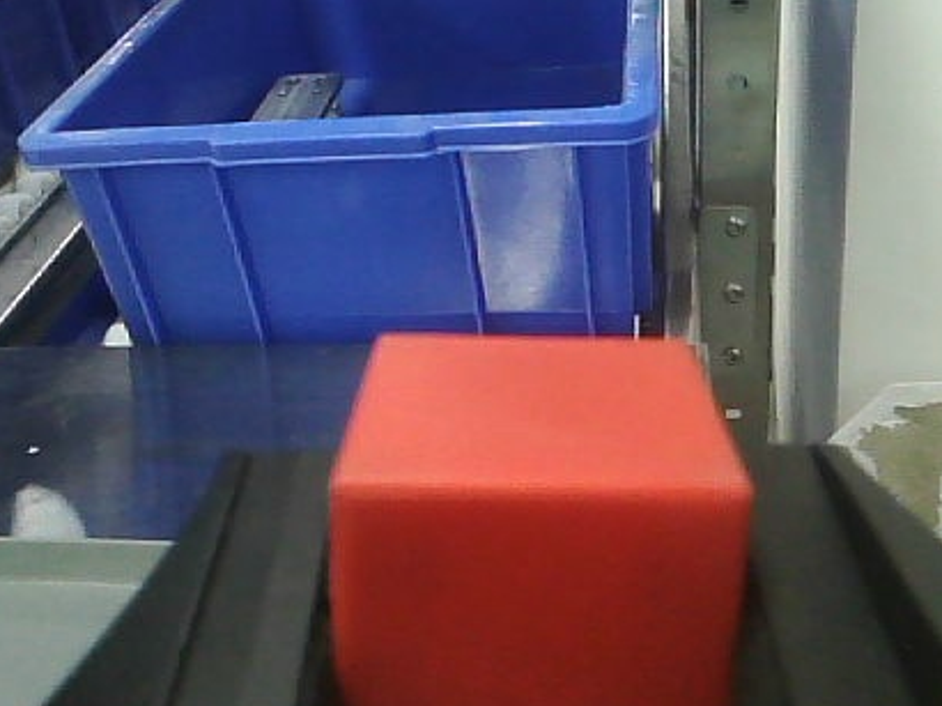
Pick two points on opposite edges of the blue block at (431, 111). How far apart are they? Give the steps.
Real size ≈ 34.6 cm
Endpoints: (32, 125), (657, 104)
Apparent size = sqrt((657 - 32)^2 + (125 - 104)^2) = 625 px
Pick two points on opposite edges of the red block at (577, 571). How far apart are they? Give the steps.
Real size ≈ 3.1 cm
Endpoints: (331, 571), (743, 571)
Apparent size = 743 - 331 = 412 px
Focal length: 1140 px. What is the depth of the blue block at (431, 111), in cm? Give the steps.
Distance from the camera = focal length * real size / apparent size = 1140 * 34.6 / 625 = 63.1 cm
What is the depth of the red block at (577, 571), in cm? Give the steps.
Distance from the camera = focal length * real size / apparent size = 1140 * 3.1 / 412 = 8.6 cm
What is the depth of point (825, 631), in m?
0.084
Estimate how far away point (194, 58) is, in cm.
80.8
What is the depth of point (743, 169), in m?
0.715
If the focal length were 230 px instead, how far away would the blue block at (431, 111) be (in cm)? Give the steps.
Distance from the camera = focal length * real size / apparent size = 230 * 34.6 / 625 = 12.7 cm
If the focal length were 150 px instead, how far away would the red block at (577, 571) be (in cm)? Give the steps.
Distance from the camera = focal length * real size / apparent size = 150 * 3.1 / 412 = 1.1 cm
